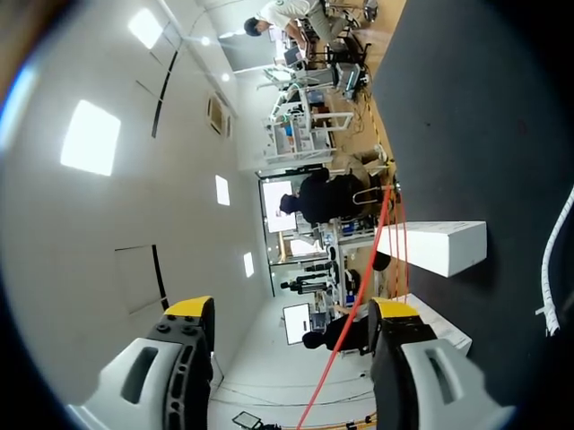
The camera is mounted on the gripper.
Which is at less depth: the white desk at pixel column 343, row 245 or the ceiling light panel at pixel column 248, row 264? white desk
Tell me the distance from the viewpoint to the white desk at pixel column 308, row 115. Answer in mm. 2680
